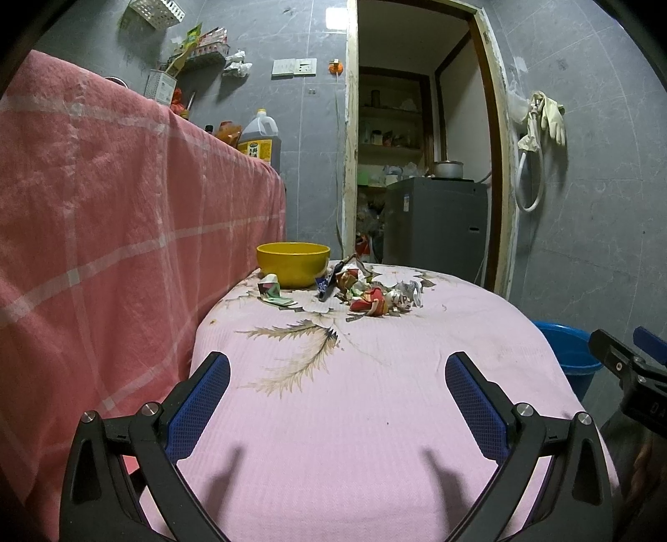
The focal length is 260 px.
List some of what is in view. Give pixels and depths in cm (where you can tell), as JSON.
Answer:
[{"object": "blue bucket", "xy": [572, 354]}, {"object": "pink checked cloth", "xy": [125, 208], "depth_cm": 13.9}, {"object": "yellow bowl", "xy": [293, 263], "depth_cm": 41.4}, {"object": "pink flowered cloth", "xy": [374, 395], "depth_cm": 17.7}]

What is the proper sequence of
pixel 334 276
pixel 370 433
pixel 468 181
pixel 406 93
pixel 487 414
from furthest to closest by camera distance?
1. pixel 406 93
2. pixel 468 181
3. pixel 334 276
4. pixel 370 433
5. pixel 487 414

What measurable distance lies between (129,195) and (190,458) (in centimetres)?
18.7

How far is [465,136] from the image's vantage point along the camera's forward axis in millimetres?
1415

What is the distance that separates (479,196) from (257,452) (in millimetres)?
1522

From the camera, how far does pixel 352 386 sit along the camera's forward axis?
188mm

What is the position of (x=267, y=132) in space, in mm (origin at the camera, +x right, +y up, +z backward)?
(-213, 464, -683)

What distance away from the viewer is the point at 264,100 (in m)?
0.757

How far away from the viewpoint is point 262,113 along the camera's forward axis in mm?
671

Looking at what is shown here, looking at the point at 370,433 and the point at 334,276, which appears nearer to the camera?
the point at 370,433

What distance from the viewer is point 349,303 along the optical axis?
1.230 feet

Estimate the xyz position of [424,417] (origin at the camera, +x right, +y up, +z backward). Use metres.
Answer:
(0.062, -0.095, -0.152)

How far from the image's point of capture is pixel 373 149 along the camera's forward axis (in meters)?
1.993

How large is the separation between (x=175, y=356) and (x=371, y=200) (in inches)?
70.32

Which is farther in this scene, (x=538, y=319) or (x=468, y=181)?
(x=468, y=181)

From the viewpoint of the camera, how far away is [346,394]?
178 millimetres

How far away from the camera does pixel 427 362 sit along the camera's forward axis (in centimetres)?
21.6

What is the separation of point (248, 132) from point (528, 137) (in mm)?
1023
